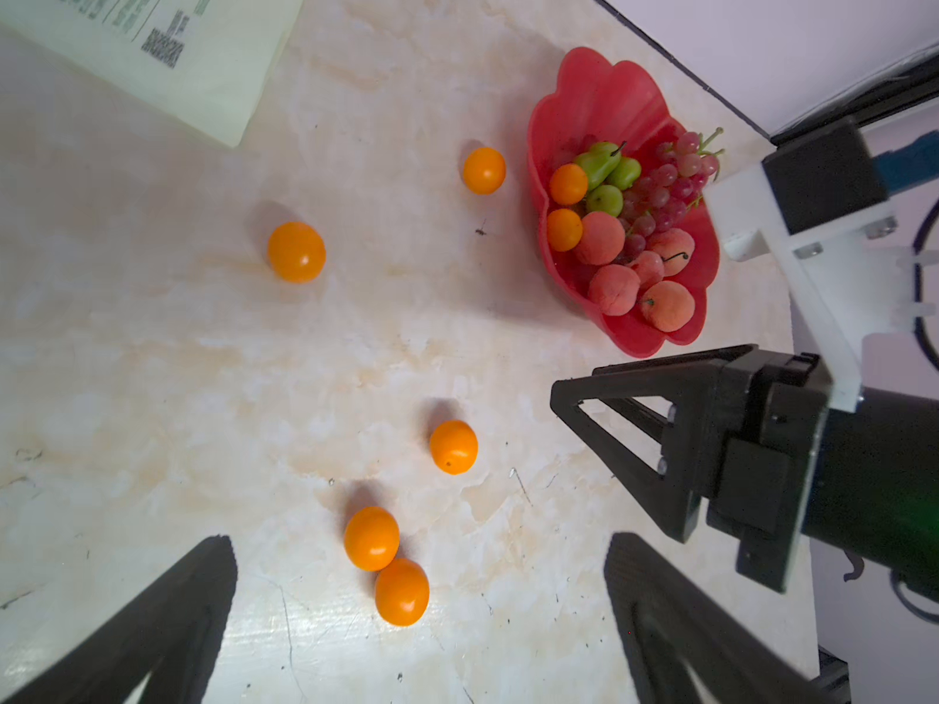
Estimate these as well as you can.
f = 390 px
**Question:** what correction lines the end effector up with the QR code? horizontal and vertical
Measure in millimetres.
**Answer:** Left: 134 mm / up: 123 mm.

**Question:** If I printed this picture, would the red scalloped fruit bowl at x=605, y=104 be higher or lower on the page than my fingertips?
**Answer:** Higher.

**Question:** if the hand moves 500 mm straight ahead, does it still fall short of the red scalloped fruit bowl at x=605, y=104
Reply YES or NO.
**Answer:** NO.

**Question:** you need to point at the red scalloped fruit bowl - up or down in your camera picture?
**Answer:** Up.

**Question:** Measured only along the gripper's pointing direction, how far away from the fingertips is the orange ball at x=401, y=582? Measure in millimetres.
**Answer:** Approx. 84 mm.

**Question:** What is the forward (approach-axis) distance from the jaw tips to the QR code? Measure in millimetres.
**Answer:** Approx. 194 mm.

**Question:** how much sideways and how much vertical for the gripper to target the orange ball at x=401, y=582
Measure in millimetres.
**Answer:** Left: 7 mm / down: 136 mm.

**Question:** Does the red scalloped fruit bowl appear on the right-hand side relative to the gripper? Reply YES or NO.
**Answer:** YES.

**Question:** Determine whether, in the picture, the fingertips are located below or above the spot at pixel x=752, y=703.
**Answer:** Above.

